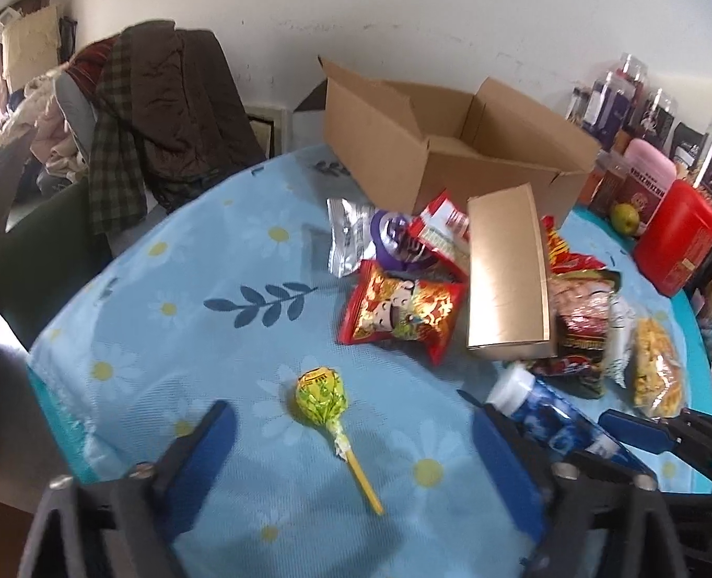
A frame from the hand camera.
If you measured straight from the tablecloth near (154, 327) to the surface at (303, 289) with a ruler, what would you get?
About 3.9 in, straight-line.

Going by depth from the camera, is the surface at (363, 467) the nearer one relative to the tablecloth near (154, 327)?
Yes.

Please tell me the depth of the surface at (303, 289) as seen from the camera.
Looks like 8.2 in.

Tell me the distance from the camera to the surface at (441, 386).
6.8 in from the camera.

